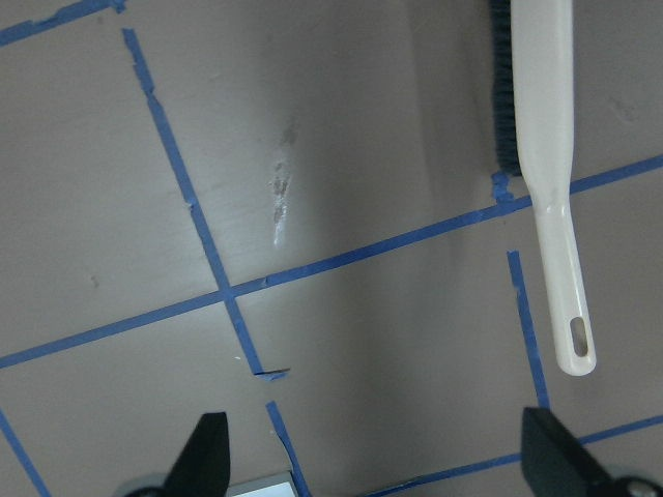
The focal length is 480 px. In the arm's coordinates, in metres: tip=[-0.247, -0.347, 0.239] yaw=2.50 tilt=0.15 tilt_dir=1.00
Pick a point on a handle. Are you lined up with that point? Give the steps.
Handle: pixel (572, 326)
Spot straight below the gripper: (347, 242)
Offset right in the picture: about 0.156 m
Offset up in the picture: about -0.047 m
Picture right, in the arm's axes = (cos(yaw), sin(yaw)) = (cos(2.50), sin(2.50)) = (-0.801, 0.598)
Picture up, in the arm's axes = (-sin(yaw), cos(yaw)) = (-0.598, -0.801)
Move = offset right * picture right + offset up * picture up = 0.156 * (-0.801, 0.598) + (-0.047) * (-0.598, -0.801) = (-0.097, 0.131) m
New position = tip + move = (-0.247, -0.347) + (-0.097, 0.131) = (-0.344, -0.216) m
Distance to move = sqrt((-0.097)^2 + 0.131^2) = 0.163 m
Lined up (within 0.02 m)? 0.163 >= 0.02, so no
